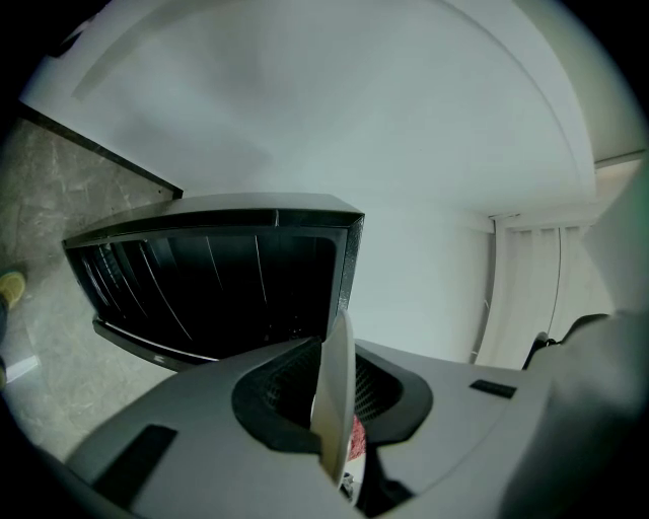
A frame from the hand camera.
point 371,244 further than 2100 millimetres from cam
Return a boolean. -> False
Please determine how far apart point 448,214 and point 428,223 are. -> 239 millimetres.
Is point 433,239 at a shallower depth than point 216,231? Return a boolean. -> False
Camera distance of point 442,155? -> 478 millimetres.
